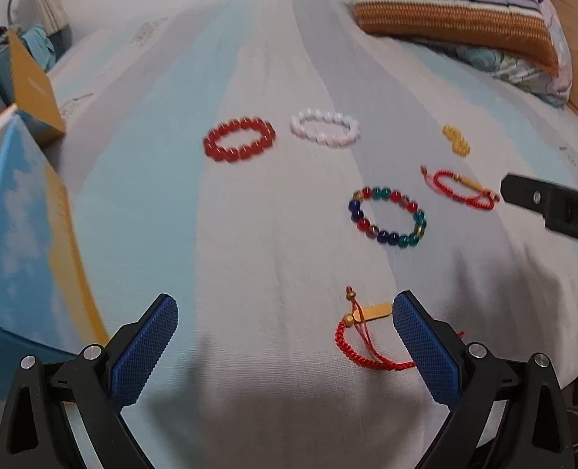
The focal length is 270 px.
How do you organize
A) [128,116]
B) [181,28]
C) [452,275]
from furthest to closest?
[181,28], [128,116], [452,275]

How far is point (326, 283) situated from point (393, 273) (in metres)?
0.05

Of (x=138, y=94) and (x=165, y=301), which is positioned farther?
(x=138, y=94)

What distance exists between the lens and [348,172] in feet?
0.81

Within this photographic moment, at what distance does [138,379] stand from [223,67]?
19.91 inches

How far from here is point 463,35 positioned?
47.4 centimetres

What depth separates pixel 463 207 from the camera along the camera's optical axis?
226 mm

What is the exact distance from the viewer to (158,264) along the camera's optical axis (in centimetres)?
19.1

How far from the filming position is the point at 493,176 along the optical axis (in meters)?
0.25

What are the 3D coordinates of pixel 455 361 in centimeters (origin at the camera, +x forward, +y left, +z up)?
(6.2, -5.0, -3.9)

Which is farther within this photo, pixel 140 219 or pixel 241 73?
pixel 241 73

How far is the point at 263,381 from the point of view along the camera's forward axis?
149 millimetres

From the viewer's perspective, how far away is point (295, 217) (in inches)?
8.51

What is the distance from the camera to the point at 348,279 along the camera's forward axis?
0.19 metres

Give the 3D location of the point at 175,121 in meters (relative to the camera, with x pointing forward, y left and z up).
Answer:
(0.302, 0.147, 0.146)

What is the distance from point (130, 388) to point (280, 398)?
0.11 metres

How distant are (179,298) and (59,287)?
9.1 centimetres
